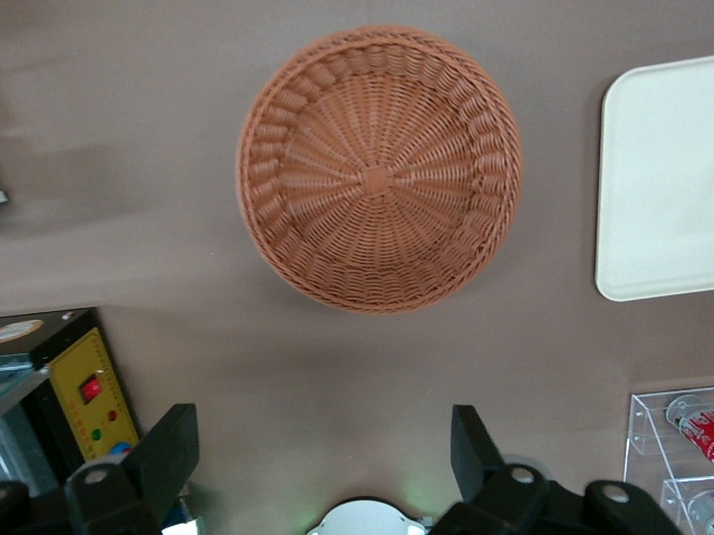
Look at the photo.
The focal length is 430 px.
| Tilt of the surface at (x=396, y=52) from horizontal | 63° |
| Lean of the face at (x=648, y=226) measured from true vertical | 90° |
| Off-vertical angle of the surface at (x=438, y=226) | 88° |
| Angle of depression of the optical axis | 71° |
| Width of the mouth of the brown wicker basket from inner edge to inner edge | 10.8 inches |
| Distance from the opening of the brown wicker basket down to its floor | 1.8 inches |
